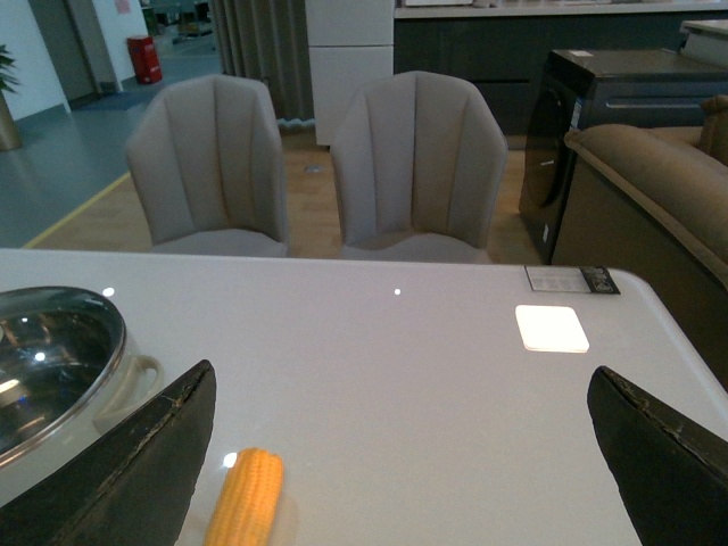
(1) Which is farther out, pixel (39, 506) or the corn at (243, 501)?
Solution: corn at (243, 501)
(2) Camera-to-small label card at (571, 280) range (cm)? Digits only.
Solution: 75.2
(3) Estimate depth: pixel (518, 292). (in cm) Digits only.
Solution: 72.7
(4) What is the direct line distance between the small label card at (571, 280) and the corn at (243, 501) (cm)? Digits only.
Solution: 61.2
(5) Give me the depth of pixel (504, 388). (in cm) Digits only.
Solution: 55.9
